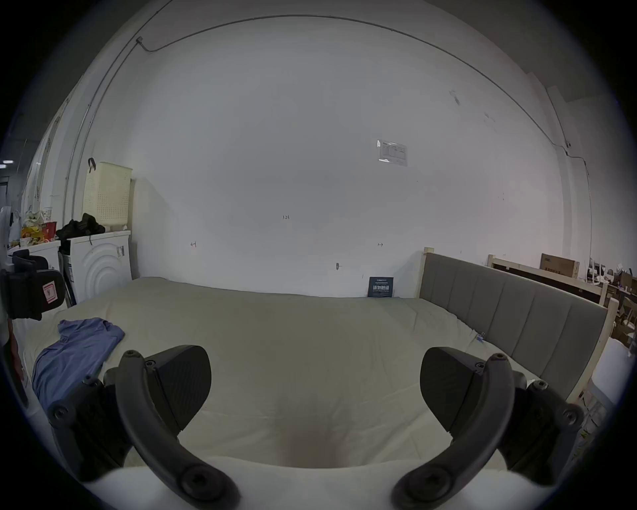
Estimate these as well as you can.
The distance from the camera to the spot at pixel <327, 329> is 72.9 cm.
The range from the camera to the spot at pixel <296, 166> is 108.5 cm.
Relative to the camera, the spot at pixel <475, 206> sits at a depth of 119.1 cm.
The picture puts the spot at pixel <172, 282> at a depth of 103.8 cm.
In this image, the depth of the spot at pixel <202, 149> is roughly 102.0 cm.
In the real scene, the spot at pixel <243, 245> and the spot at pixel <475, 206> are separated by 183.5 cm, point to point.
